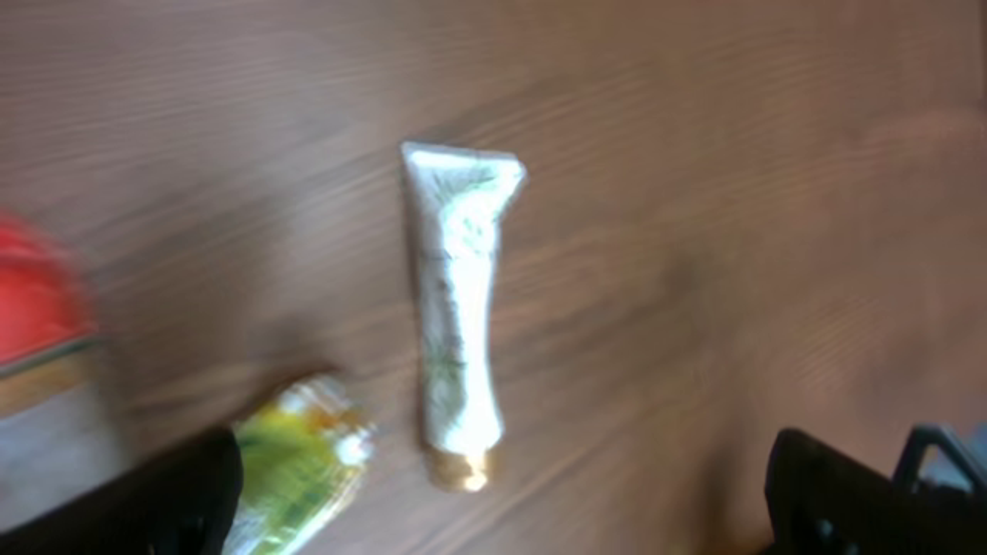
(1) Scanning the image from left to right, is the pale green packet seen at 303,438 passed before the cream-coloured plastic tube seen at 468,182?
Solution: yes
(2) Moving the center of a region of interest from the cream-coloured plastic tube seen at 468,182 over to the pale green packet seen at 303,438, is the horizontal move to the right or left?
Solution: left
